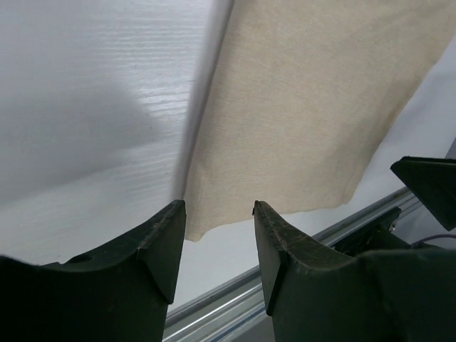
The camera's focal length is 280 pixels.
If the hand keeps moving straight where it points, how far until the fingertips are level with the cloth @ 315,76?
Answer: around 12 cm
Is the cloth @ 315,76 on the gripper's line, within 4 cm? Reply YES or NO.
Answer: NO
